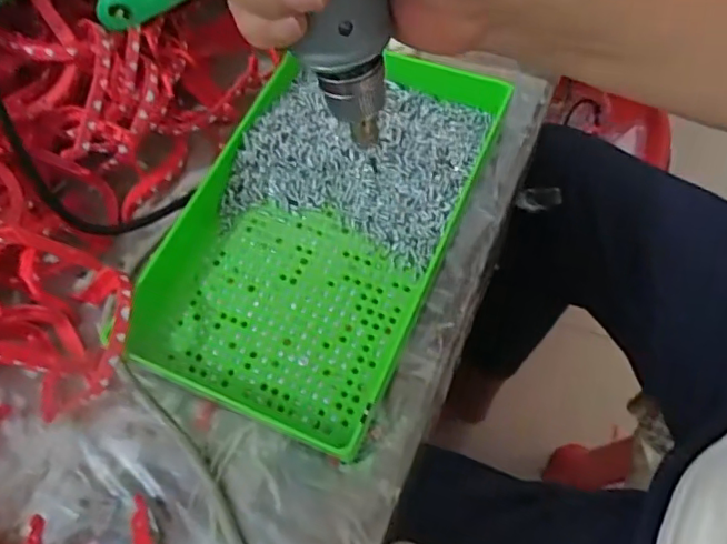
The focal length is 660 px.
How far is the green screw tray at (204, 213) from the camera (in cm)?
39.6
